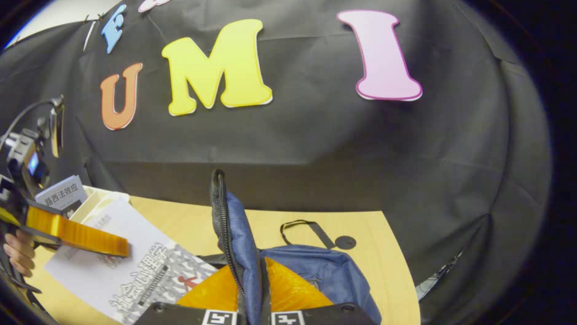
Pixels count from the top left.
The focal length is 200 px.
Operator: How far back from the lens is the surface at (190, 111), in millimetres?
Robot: about 550 mm
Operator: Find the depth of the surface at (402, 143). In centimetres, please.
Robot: about 48.0 cm
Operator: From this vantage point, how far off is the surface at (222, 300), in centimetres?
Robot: about 7.0 cm
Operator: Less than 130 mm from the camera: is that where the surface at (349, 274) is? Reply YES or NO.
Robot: NO
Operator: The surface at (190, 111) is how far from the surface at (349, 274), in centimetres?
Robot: about 62.7 cm
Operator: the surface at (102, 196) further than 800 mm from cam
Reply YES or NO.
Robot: NO
